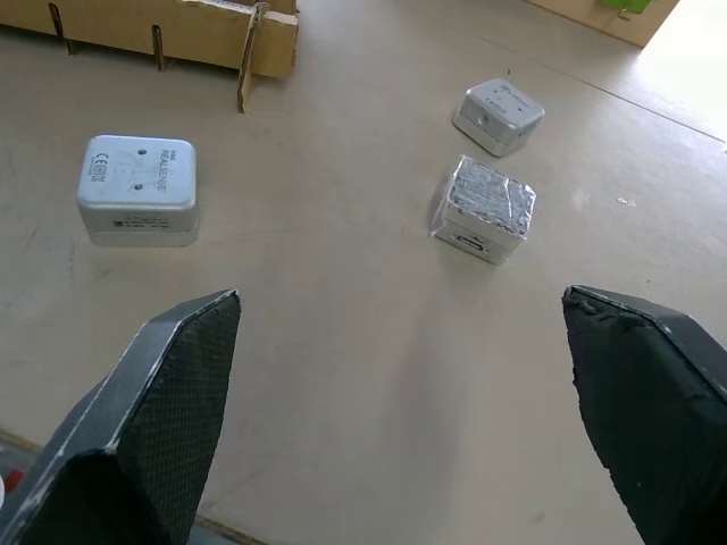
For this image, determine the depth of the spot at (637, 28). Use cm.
44.9cm.

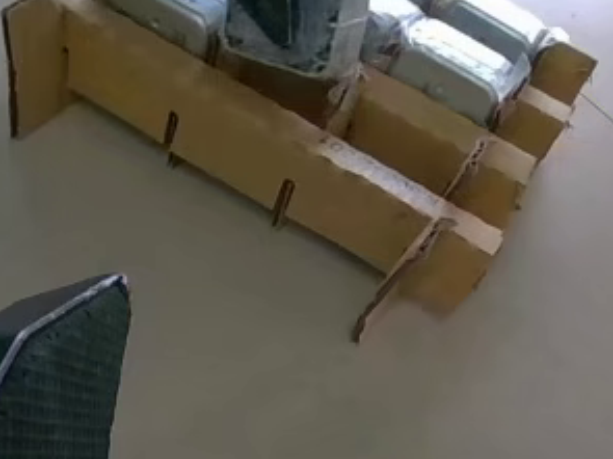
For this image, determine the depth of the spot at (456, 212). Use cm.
26.5cm.

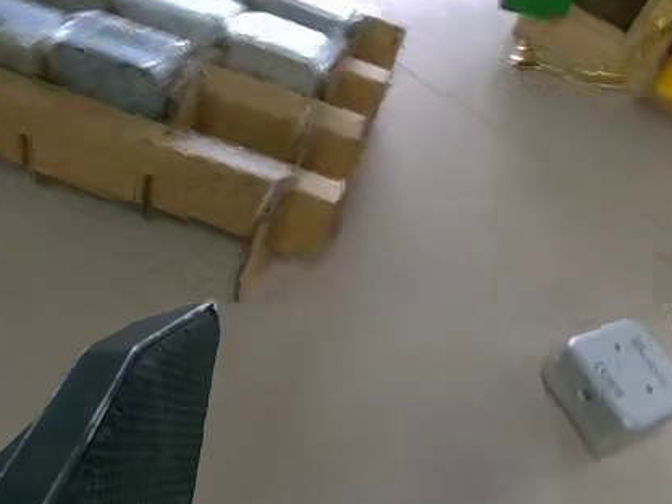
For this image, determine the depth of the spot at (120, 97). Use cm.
24.2cm.

